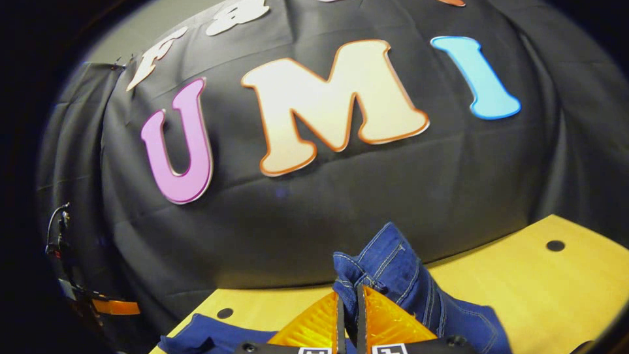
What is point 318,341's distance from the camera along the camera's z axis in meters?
0.063

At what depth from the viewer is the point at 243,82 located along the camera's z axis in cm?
41.7

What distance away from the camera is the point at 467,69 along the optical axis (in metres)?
0.334

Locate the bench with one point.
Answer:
[559,295]

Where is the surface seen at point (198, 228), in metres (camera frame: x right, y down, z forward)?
(-0.319, 0.143, 0.481)

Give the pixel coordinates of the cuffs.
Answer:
(382, 270)

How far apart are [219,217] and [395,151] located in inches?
17.04

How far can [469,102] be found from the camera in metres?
0.339

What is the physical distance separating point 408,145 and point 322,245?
0.305 m

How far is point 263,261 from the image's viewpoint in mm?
475

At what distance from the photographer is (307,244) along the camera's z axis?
0.444 meters

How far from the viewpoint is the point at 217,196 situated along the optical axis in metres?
0.450

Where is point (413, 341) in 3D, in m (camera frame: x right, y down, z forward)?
(0.039, 0.080, 0.054)

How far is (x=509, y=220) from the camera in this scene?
0.355 metres

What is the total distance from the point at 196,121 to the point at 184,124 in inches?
1.63

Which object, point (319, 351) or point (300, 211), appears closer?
point (319, 351)

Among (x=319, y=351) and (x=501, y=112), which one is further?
(x=501, y=112)

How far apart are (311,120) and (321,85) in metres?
0.089

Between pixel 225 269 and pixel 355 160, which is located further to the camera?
pixel 225 269
